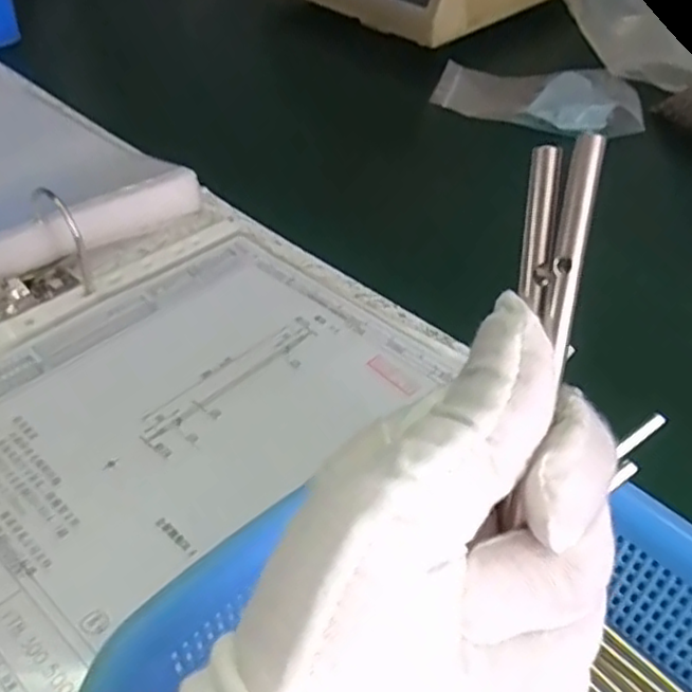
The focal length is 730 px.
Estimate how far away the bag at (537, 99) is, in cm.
65.8
